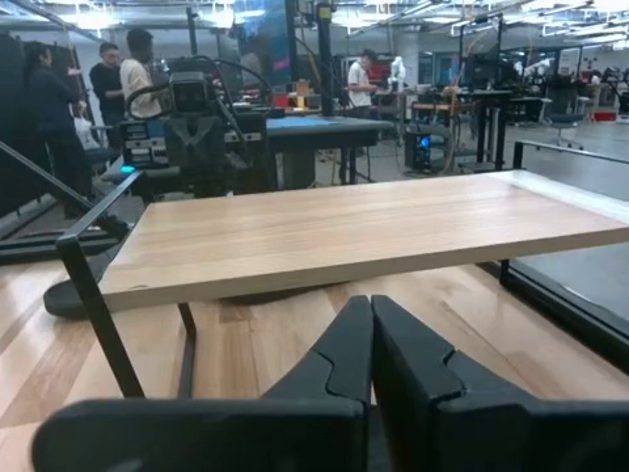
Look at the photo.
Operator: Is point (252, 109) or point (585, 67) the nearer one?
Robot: point (252, 109)
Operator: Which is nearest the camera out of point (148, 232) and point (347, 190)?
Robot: point (148, 232)
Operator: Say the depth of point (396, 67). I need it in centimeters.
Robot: 376.0 cm
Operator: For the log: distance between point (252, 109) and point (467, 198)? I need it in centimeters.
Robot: 34.2 cm
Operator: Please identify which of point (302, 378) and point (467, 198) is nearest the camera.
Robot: point (302, 378)
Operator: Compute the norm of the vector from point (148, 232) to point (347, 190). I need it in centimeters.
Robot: 18.8 cm
